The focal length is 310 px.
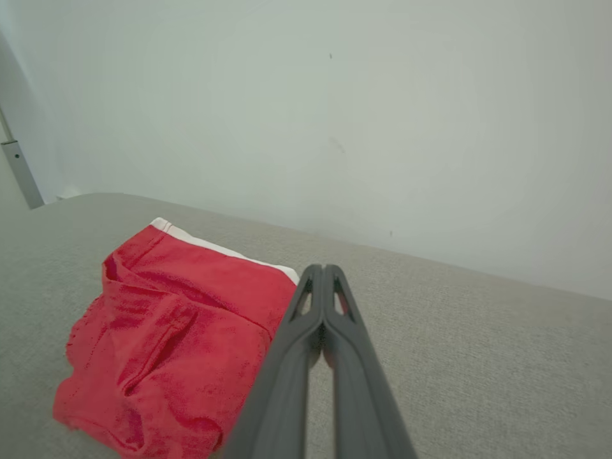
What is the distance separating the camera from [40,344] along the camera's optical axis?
27.8cm

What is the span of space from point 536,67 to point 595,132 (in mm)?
129

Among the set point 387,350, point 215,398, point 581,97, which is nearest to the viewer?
point 215,398

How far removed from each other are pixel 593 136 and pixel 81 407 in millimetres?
647

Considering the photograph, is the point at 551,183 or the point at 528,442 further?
the point at 551,183

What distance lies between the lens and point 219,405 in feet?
0.592

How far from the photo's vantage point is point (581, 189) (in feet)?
1.502

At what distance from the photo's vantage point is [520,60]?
42.0 centimetres

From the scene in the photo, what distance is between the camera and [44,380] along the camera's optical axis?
24.9cm

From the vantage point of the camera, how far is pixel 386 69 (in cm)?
50.3

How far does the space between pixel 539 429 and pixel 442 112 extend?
448mm

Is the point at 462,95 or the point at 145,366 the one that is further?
the point at 462,95

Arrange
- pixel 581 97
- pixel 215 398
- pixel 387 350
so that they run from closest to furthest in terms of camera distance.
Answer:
pixel 215 398 < pixel 387 350 < pixel 581 97

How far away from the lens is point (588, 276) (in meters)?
0.516

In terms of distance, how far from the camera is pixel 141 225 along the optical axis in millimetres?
470

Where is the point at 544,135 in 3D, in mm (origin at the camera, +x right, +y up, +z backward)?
(362, 143, -448)

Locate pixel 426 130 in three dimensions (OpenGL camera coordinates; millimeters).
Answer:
(205, 169, -520)

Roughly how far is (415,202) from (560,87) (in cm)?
27.8

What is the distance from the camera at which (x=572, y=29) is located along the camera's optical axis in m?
0.376

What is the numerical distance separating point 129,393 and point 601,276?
2.290 feet

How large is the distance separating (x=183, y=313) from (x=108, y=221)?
35.3 cm

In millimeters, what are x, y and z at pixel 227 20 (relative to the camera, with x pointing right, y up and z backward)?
(-142, 381, -570)
